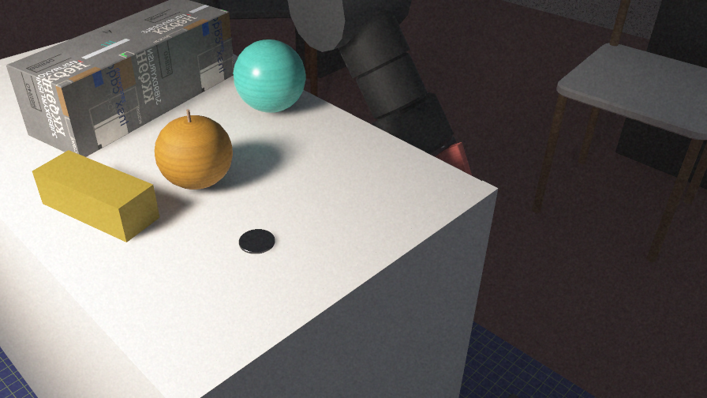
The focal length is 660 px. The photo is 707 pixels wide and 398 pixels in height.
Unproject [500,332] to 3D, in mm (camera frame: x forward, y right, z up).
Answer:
(1757, 393, -355)

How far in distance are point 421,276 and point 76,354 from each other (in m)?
0.269

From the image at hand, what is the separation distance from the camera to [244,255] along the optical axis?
0.463 metres

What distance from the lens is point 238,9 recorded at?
7.657ft

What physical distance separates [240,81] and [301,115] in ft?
0.217

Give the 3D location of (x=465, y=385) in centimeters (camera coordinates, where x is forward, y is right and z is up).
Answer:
(82.3, 14.0, -23.3)

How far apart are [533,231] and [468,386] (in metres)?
1.353

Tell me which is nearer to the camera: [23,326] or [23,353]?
[23,326]

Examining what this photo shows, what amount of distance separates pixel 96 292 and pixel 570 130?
2432mm

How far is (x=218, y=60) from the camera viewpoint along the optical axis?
2.158ft

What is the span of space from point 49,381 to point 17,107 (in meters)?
0.274

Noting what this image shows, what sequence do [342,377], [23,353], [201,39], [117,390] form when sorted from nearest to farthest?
[117,390] → [342,377] → [201,39] → [23,353]

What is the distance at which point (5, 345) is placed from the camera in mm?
811

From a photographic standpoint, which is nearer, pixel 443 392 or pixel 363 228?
pixel 363 228

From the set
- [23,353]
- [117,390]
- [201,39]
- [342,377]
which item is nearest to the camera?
[117,390]

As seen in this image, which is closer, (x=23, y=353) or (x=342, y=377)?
(x=342, y=377)

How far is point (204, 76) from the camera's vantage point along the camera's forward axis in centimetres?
64.9

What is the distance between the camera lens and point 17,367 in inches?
32.02

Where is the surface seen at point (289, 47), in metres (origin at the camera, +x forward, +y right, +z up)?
(0.601, -0.058, 0.138)

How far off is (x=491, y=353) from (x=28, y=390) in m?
0.582

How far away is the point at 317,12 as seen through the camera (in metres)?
0.608

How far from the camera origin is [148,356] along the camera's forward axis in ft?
1.279

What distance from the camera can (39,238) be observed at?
473 mm
